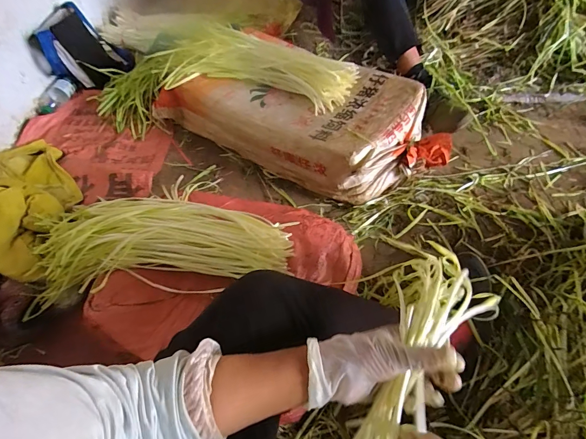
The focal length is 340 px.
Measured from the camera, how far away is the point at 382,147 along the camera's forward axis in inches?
29.58

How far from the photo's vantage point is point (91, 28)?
1.340 meters

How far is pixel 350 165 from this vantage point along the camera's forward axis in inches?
28.84

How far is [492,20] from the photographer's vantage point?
1022 mm

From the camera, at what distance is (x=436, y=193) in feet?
2.735

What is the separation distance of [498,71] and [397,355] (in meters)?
1.051

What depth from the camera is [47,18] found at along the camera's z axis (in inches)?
47.20

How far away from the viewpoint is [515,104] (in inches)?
38.47

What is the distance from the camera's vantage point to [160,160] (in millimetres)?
992

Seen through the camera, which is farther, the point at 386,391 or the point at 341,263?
the point at 341,263

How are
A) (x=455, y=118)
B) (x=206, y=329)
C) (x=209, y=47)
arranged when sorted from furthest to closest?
(x=209, y=47) → (x=455, y=118) → (x=206, y=329)

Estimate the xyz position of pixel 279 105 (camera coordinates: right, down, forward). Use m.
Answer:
(-0.035, -0.298, 0.907)

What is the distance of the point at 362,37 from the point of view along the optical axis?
49.17 inches

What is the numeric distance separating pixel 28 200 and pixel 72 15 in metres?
0.802

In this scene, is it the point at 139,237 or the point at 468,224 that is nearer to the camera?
the point at 139,237

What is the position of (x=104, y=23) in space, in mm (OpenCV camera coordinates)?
(-760, -789, 1419)

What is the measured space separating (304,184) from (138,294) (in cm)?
46.5

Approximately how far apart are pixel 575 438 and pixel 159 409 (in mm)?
492

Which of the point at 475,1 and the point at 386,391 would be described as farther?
the point at 475,1

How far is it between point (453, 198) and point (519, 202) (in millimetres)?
144

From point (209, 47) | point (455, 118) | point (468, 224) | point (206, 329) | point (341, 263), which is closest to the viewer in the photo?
point (206, 329)

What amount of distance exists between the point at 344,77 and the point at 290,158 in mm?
235

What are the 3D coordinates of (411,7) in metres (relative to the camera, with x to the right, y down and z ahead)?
(0.387, -0.691, 1.138)
